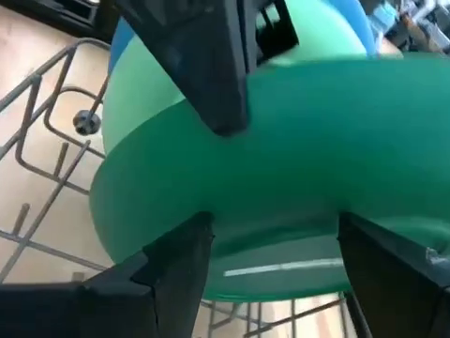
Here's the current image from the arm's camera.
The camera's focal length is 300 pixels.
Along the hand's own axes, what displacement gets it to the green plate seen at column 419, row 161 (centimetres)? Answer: right 5, up 2, forward 0
